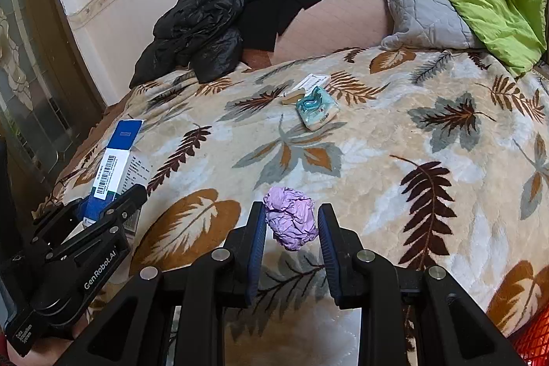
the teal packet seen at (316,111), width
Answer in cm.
~5.9 centimeters
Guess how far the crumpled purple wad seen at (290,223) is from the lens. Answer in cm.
~11.6 centimeters
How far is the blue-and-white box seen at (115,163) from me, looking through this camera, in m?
~0.170 meters
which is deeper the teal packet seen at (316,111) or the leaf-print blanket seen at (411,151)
The teal packet
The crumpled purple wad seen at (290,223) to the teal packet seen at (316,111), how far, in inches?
~10.2 inches
